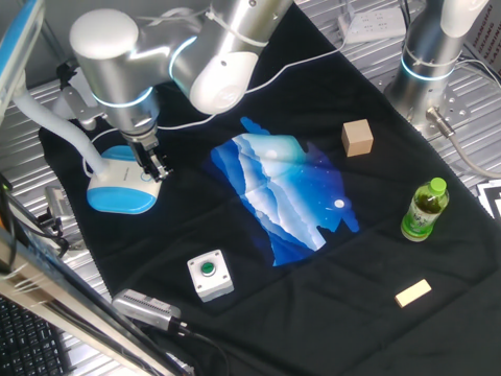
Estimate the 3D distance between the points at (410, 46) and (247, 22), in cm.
49.8
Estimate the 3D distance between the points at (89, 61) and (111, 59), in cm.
3.2
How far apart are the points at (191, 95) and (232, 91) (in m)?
0.062
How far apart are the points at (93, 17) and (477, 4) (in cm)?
68.2
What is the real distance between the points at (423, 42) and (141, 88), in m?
0.582
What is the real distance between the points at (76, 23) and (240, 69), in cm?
22.9
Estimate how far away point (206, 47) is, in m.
0.701
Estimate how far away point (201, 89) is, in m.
0.710
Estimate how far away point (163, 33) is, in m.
0.719
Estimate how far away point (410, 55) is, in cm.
106.5
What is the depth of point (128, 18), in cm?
67.9
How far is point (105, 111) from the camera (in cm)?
80.4
